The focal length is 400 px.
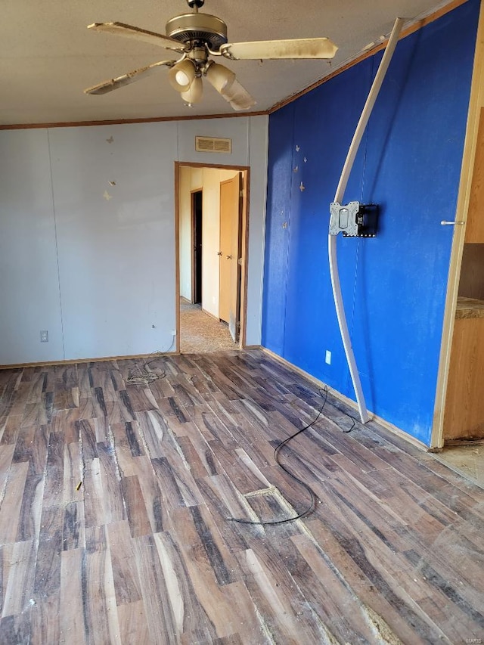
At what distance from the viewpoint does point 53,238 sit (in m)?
4.15

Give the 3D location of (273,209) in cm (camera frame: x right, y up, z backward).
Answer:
(36, 128, -461)

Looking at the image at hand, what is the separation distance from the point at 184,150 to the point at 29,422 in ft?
10.1

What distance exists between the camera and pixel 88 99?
331 centimetres

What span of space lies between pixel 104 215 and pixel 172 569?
3.55 metres

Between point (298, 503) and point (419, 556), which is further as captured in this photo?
point (298, 503)

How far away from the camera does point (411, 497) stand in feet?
7.15

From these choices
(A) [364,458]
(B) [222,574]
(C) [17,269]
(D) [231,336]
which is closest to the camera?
(B) [222,574]

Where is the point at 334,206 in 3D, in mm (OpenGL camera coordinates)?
(688, 859, -3006)

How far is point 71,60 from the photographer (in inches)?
101

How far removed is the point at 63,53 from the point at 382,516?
3.20 m

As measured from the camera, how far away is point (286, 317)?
4438 millimetres

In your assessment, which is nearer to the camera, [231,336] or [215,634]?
[215,634]

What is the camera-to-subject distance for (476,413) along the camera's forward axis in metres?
2.77

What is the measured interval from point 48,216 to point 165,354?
1.89 metres

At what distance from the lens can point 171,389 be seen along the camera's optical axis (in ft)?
12.1

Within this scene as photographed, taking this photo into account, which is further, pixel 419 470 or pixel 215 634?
pixel 419 470

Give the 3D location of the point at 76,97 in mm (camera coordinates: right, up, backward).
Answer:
(-1336, 1808, -3258)

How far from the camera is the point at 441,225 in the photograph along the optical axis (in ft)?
8.13

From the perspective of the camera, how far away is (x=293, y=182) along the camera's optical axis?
163 inches

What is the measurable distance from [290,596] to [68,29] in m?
2.95

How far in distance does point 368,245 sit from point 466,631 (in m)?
2.37

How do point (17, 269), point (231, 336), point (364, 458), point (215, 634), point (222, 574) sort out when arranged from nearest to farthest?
point (215, 634) < point (222, 574) < point (364, 458) < point (17, 269) < point (231, 336)
